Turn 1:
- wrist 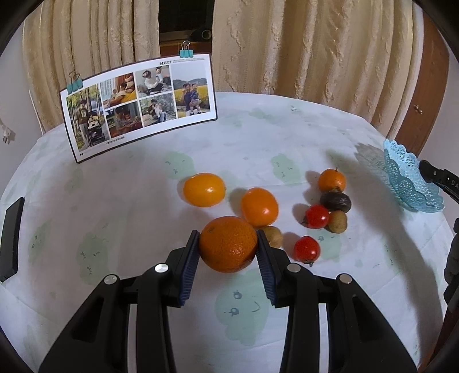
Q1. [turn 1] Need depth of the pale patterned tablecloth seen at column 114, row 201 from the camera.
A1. Approx. 18.9 cm.

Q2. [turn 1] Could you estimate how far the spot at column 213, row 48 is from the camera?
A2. Approx. 42.5 cm.

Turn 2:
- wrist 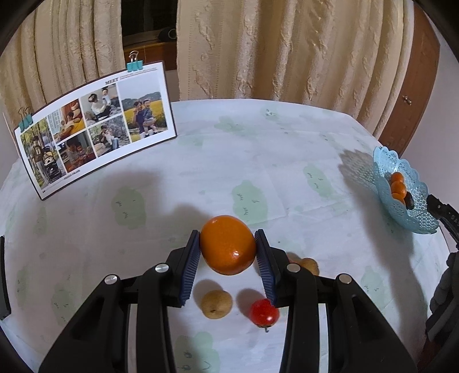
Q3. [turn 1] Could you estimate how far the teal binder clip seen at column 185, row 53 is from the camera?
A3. Approx. 24.7 cm.

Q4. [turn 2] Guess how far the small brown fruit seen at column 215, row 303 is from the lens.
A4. Approx. 12.1 cm.

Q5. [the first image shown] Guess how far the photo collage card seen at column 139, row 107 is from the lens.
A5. Approx. 25.7 cm.

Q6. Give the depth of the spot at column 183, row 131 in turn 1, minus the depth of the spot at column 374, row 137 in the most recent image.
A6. -10.8 cm.

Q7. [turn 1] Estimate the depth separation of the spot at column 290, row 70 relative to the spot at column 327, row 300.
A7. Approx. 48.4 cm.

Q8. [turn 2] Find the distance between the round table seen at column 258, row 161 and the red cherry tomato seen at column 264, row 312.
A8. Approx. 21.1 cm.

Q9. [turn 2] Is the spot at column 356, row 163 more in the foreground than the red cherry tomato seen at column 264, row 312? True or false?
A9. False.

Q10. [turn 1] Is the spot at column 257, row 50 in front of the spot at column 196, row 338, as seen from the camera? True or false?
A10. False.

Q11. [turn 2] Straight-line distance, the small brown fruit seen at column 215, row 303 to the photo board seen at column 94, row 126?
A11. Approx. 28.7 cm.

